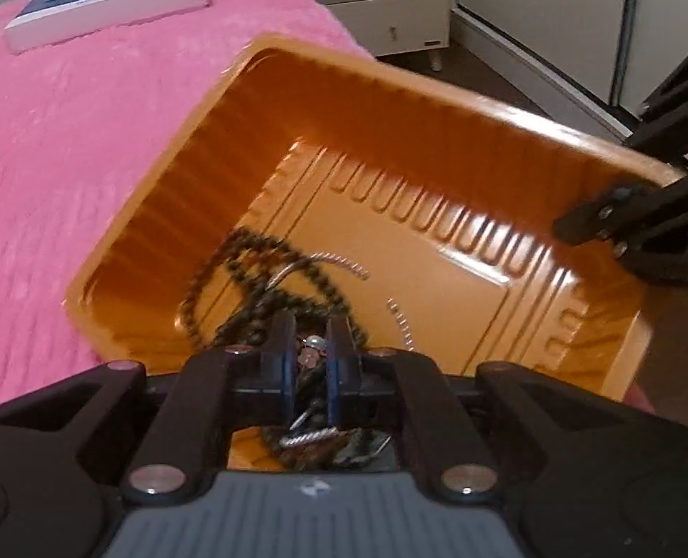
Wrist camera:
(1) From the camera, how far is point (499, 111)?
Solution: 22.8 cm
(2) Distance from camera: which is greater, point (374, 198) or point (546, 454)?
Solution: Point (374, 198)
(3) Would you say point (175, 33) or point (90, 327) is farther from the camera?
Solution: Point (175, 33)
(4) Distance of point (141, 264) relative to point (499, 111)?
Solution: 20.6 cm
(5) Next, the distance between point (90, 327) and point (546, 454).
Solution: 24.8 cm
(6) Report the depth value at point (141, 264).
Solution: 28.7 cm
